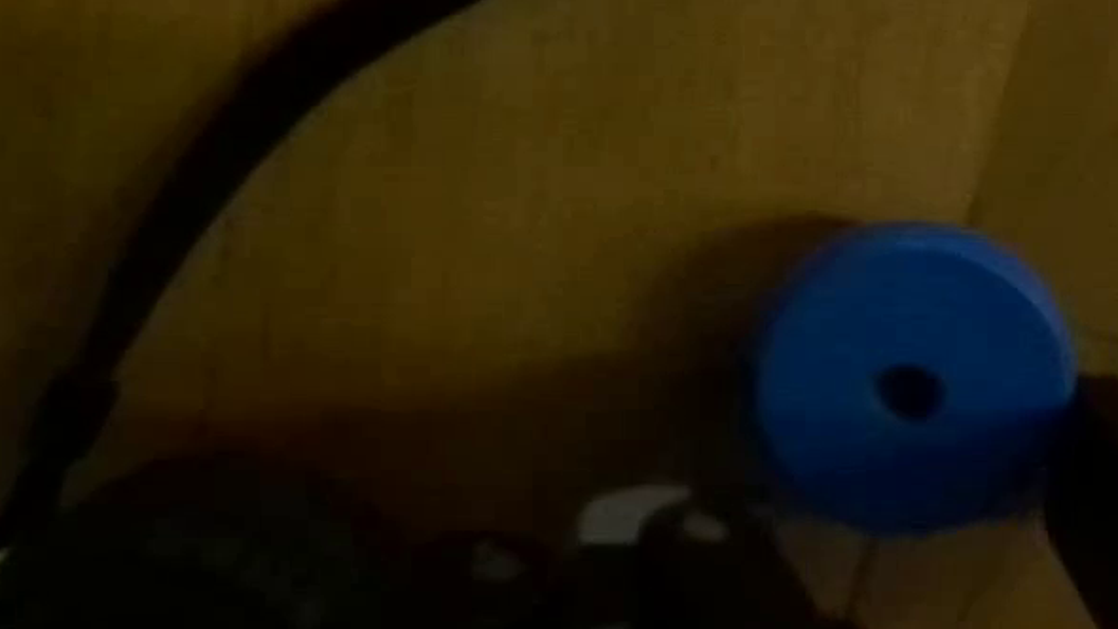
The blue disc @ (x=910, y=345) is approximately 3.5 centimeters in width.
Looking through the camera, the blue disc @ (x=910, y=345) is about 16.0 centimeters away.
